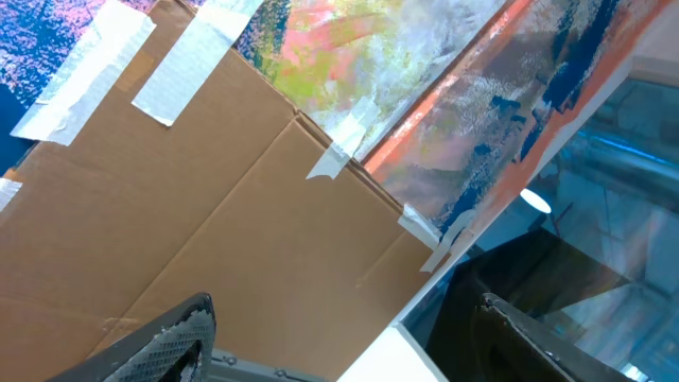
The TCP must translate sideways to align with the cardboard box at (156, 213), by 24.9 cm to the left.
The cardboard box lies ahead of the gripper tips, along the gripper axis, by 32.9 cm.
